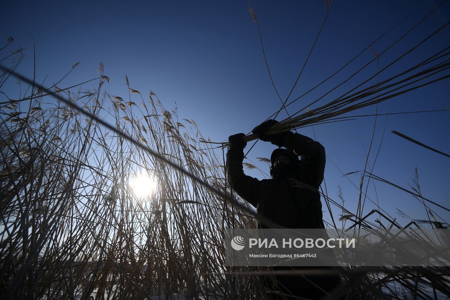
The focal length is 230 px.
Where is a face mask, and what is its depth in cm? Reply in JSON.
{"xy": [283, 171], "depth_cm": 167.4}
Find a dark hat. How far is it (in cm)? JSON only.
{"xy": [285, 153], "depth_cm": 173.6}
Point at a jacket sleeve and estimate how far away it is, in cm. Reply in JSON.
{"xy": [239, 177], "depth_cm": 170.2}
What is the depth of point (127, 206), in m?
1.443
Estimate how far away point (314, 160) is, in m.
1.453
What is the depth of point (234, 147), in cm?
164.6
